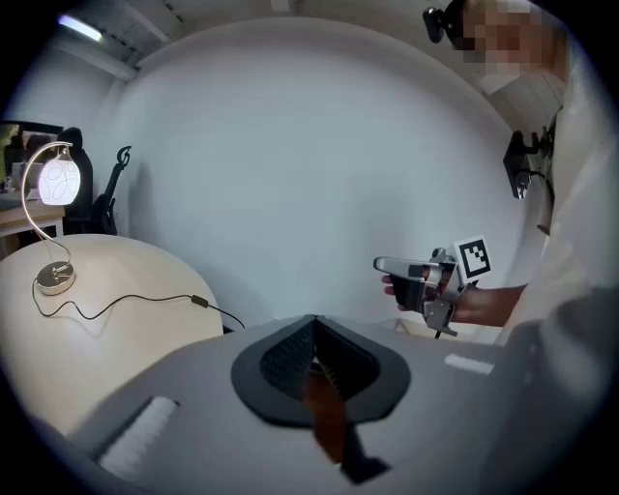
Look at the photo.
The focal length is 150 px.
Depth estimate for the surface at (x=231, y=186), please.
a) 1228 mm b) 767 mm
b)

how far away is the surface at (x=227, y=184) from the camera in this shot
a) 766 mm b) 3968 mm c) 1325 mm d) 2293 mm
a)

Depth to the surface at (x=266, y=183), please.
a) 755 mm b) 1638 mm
a)

